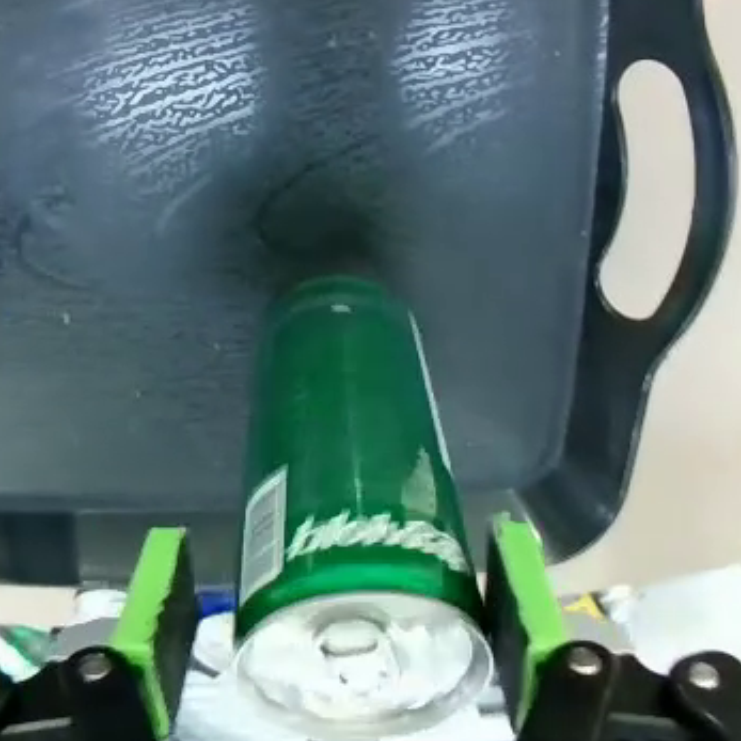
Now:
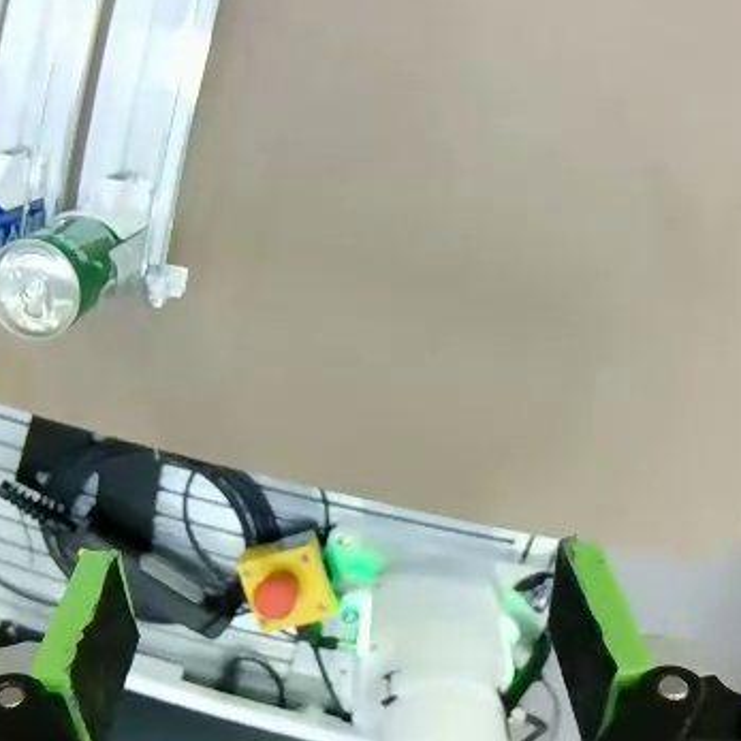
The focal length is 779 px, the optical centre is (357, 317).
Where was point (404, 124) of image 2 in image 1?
[635, 285]
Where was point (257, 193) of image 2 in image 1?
hidden
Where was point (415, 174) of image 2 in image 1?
hidden
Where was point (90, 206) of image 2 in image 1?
hidden
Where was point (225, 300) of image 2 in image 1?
hidden
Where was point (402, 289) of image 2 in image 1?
[659, 422]
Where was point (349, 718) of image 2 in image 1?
hidden
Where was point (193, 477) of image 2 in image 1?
hidden
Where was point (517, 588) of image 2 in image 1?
out of view
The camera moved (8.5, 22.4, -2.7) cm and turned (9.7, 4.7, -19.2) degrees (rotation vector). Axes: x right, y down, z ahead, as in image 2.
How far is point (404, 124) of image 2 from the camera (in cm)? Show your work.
Same point in image 1: (635, 285)
Lens distortion: too large to triangulate
Depth by eye: about 47.3 cm
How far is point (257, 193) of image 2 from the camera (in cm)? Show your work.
Same point in image 1: hidden, so can't triangulate
Depth by eye: about 48.9 cm
